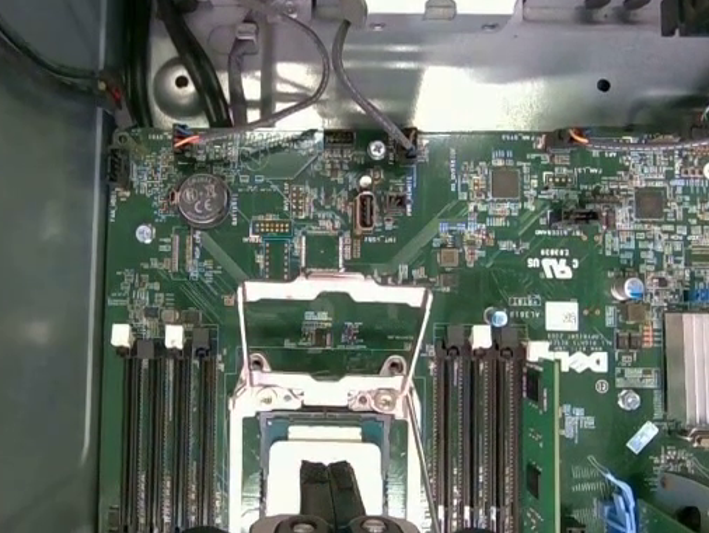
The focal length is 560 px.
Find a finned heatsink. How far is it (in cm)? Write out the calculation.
Position in the image: (704, 362)
Edges: (703, 313), (703, 425)
Size in the image = 425 − 313 = 112 px
Actual size ≈ 4.2 cm
Distance = focal length × actual size ÷ size in the image = 560 × 4.2 ÷ 112 = 21.0 cm
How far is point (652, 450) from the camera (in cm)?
21.6
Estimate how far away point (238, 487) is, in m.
0.22
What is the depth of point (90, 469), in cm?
21.8
